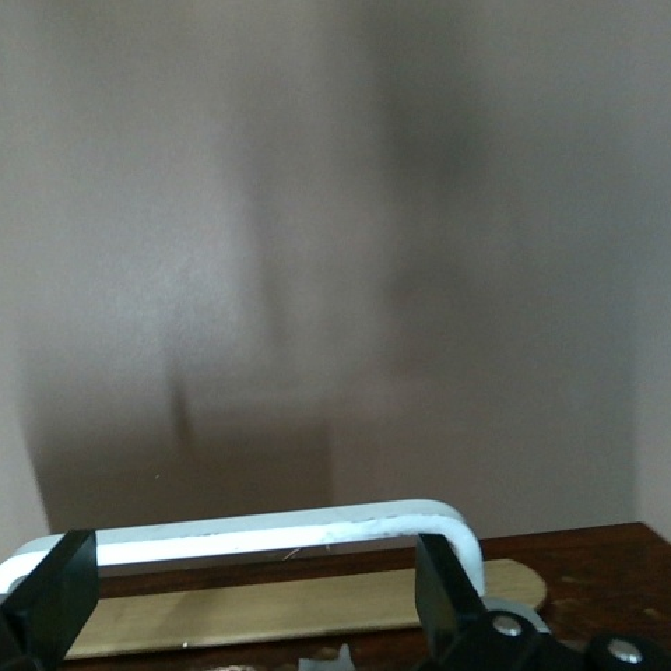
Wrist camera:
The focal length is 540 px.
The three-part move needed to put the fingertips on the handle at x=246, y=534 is 0.3cm to the left, 0.5cm up and 0.2cm back.
